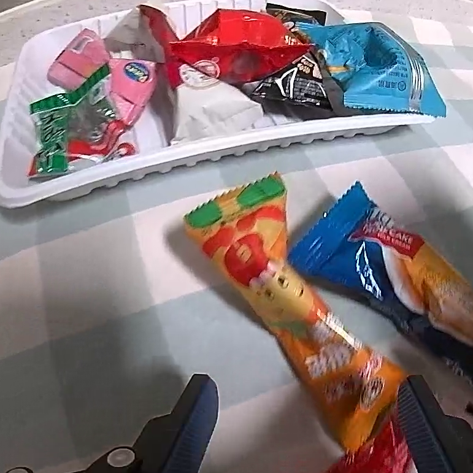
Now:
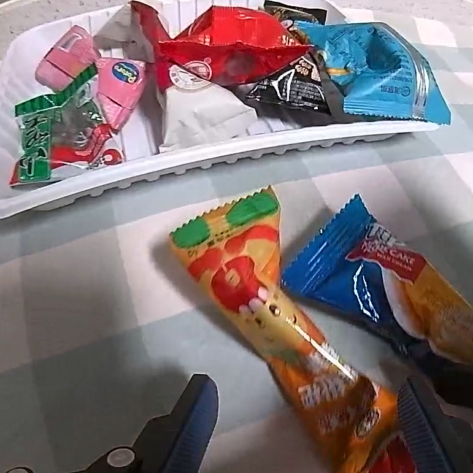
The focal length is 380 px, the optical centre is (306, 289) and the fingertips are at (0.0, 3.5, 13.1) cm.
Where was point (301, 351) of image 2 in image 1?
[308, 321]
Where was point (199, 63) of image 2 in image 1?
[207, 62]
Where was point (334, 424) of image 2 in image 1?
[339, 392]
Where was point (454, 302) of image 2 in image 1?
[451, 277]
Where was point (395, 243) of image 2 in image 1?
[394, 225]
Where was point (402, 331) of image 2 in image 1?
[403, 307]
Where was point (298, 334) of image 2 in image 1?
[305, 305]
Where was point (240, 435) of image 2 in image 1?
[250, 406]
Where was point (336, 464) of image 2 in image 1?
[343, 432]
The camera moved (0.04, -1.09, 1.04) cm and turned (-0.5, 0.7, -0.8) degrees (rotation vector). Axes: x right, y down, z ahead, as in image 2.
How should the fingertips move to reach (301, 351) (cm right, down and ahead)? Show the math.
Same point in image 1: (308, 321)
Lens distortion: small
With the camera's turn undone = (308, 321) rotated by (0.5, -0.7, 0.8) degrees = (303, 318)
Disparity in y = 318 - 351 = -33 px
Pixels from centre = 318 - 289 = 29 px
Depth = (focal length × move down - pixels from centre × move ahead) / disparity = (380 × (-1.09) - 29 × 1.04) / (-33) = (-414.2 - 30.16) / (-33) = -444.36 / (-33) = 13.5 cm
Right of the camera = (x - centre x) × depth / focal length = (301 - 306) × 13.5 / 380 = -0.2 cm
Down from the camera = (y - centre y) × depth / focal length = (351 - 289) × 13.5 / 380 = 2.2 cm
From the fingertips = (right, down, depth) - fingertips = (-0.2, 2.2, 13.5) - (0.0, 3.5, 13.1) = (-0.2, -1.3, 0.4) cm
Between the fingers? maybe
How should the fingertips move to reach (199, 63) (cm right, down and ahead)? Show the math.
Same point in image 1: (207, 62)
Lens distortion: too large to triangulate
Depth by eye ≈ 17.0 cm
Right of the camera ≈ -5.7 cm
Down from the camera ≈ -12.0 cm
From the fingertips = (right, down, depth) - fingertips = (-5.7, -12.0, 17.0) - (0.0, 3.5, 13.1) = (-5.7, -15.5, 3.9) cm
Between the fingers? no
